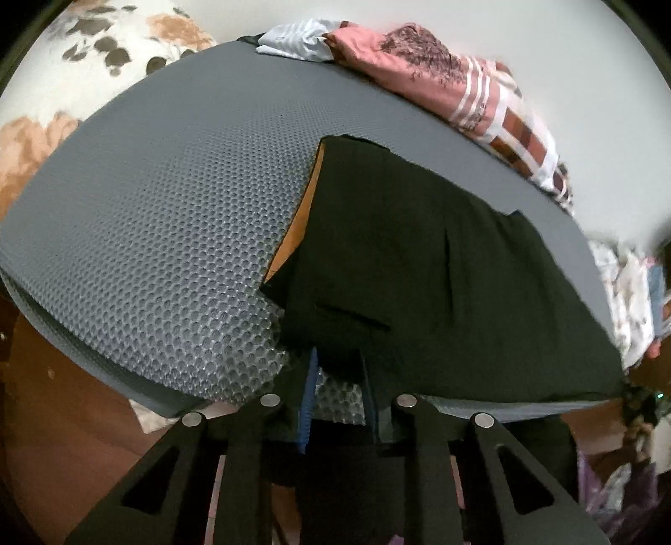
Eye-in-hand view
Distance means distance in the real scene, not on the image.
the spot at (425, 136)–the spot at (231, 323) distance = 35.0 centimetres
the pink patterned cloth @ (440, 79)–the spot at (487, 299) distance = 39.6 centimetres
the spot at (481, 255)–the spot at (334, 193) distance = 12.8 centimetres
